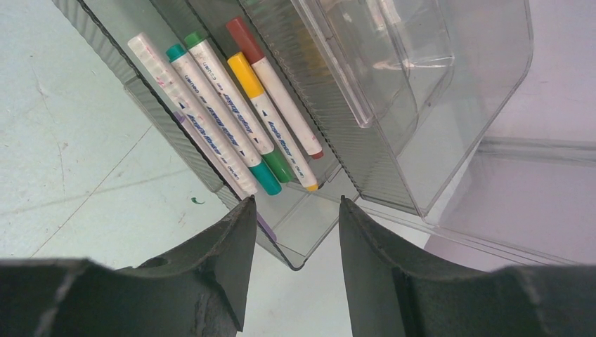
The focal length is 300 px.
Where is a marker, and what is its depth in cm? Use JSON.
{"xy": [270, 116], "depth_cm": 22.0}
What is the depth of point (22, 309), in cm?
3.0
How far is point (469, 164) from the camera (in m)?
0.620
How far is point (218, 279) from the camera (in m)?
0.077
